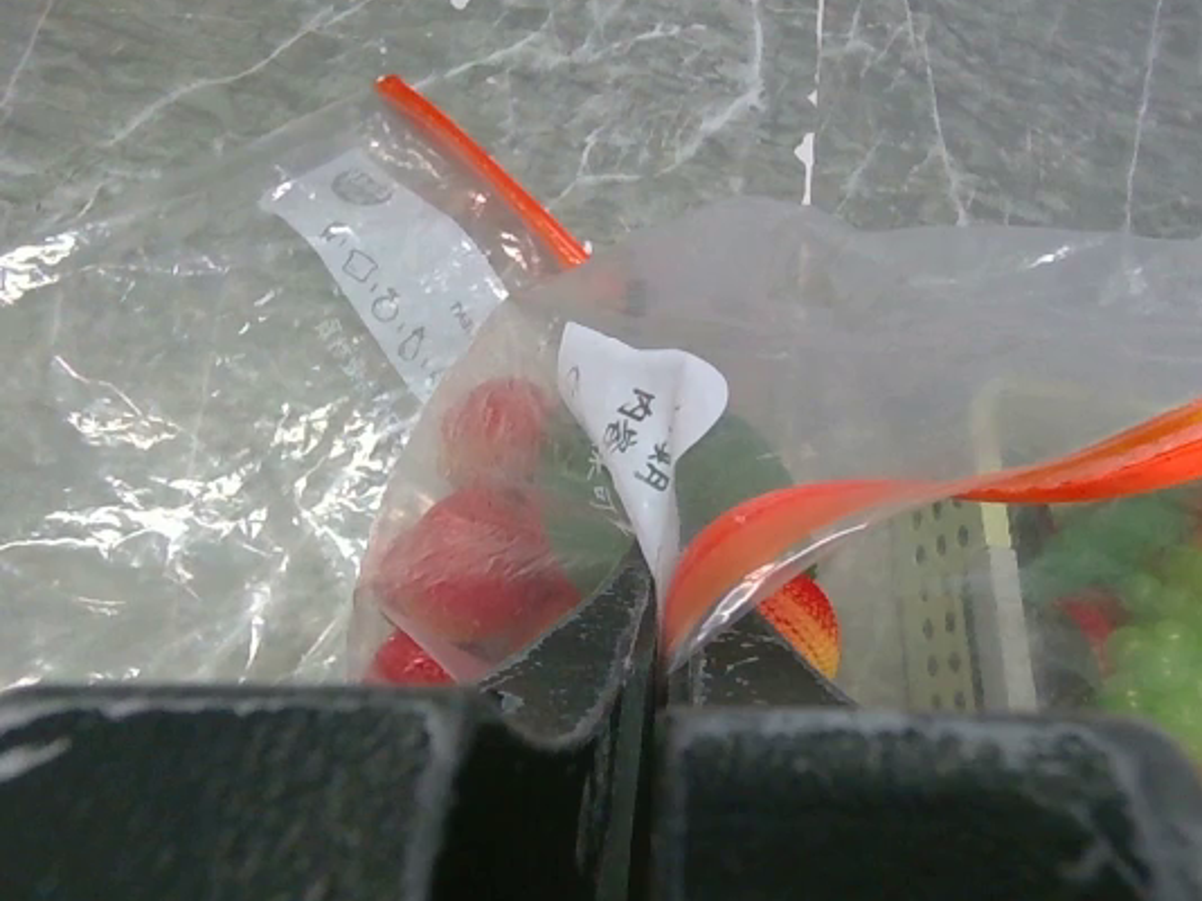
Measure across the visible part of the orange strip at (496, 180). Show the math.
True span: about 11.4 cm
Endpoints: (384, 77), (584, 262)
Apparent span = sqrt((584 - 384)^2 + (262 - 77)^2) = 272 px
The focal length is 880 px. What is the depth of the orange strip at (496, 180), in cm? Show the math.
Distance = focal length * true span / apparent span = 880 * 11.4 / 272 = 36.9 cm
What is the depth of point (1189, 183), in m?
0.559
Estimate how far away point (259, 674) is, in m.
0.272
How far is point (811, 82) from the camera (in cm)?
46.0
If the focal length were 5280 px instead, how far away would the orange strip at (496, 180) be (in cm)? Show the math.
Distance = focal length * true span / apparent span = 5280 * 11.4 / 272 = 221.3 cm
